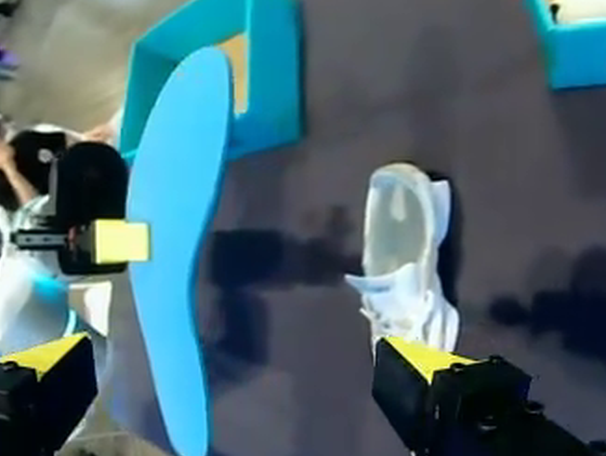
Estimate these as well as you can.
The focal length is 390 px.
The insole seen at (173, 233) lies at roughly 20.1 cm from the camera.
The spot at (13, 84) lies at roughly 532.7 cm from the camera.
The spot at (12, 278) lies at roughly 34.5 cm from the camera.
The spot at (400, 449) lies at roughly 47.7 cm from the camera.
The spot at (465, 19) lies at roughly 49.2 cm from the camera.
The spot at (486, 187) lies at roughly 46.7 cm from the camera.
